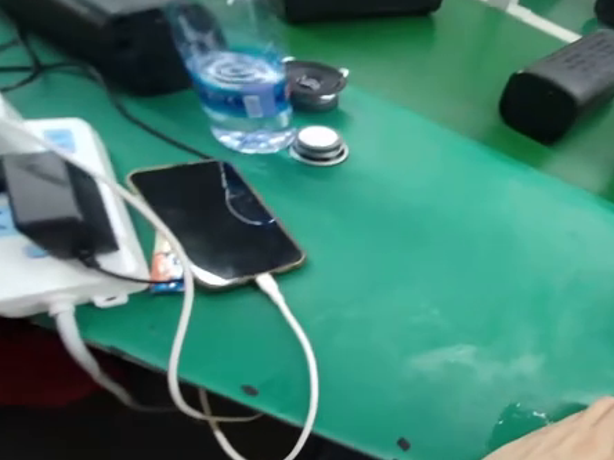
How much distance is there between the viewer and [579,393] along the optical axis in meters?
0.290

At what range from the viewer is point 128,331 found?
37.9 cm

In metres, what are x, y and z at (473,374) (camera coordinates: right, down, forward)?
(0.116, 0.149, 0.312)

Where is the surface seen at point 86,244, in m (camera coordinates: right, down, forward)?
(-0.122, 0.015, 0.364)

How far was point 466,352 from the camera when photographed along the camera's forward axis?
1.070ft

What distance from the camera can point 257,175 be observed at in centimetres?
47.5

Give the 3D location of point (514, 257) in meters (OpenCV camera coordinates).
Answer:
(0.185, 0.032, 0.386)

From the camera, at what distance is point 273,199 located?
17.83 inches

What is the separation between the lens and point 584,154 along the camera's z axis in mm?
480

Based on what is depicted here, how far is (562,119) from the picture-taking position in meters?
0.435

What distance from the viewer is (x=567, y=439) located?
233 millimetres

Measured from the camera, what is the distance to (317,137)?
456mm
